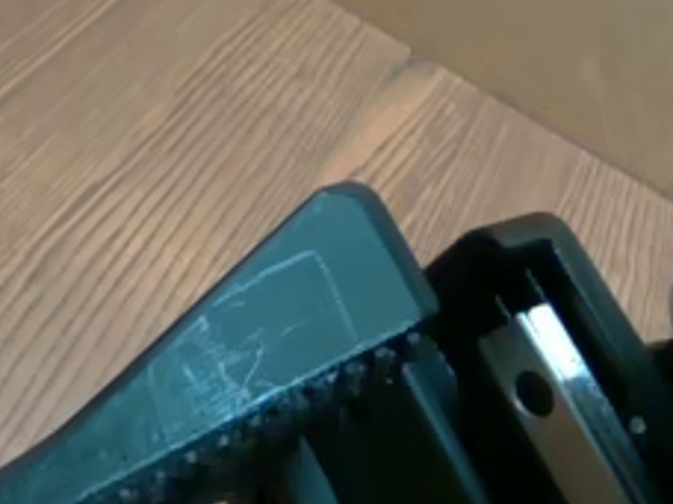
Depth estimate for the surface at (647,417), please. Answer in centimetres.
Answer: Approximately 12.0 centimetres
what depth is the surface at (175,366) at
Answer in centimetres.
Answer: Approximately 10.0 centimetres
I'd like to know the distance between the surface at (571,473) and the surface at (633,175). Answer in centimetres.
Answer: Approximately 77.1 centimetres
